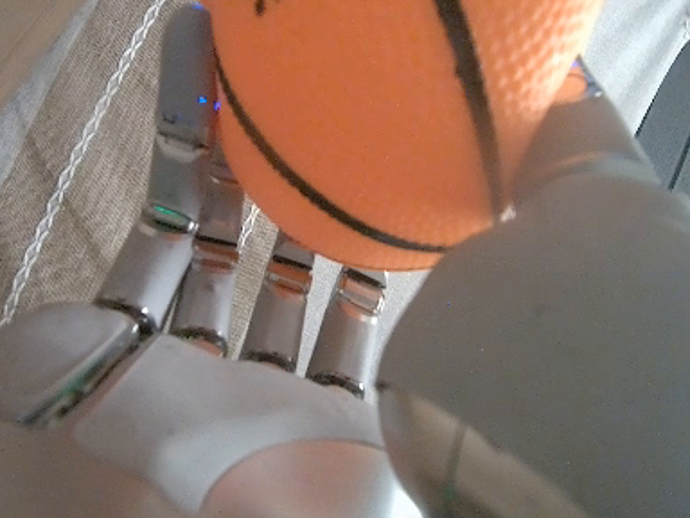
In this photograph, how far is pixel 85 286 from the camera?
42.5 cm

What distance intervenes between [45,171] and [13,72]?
0.300 ft

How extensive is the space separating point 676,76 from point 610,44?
1048 millimetres

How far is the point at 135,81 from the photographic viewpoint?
0.444 metres

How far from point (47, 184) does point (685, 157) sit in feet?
5.437

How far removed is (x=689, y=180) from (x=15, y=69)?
1633 millimetres

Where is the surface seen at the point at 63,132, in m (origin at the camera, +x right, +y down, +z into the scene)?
(-0.310, -0.128, 0.412)

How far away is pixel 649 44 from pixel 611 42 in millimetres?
91

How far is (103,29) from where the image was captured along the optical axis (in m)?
0.425

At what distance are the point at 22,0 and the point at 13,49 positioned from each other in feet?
0.152

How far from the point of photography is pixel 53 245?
410 mm

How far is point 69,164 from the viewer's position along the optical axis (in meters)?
0.415

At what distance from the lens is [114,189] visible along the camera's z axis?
437mm

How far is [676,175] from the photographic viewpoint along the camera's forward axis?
134.1 centimetres

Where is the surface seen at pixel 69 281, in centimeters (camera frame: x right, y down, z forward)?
(-31.0, 2.3, 41.9)

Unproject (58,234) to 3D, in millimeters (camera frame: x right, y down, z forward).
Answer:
(-318, -25, 413)

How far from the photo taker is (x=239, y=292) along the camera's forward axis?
1.662 ft

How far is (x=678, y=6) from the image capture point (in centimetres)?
79.5
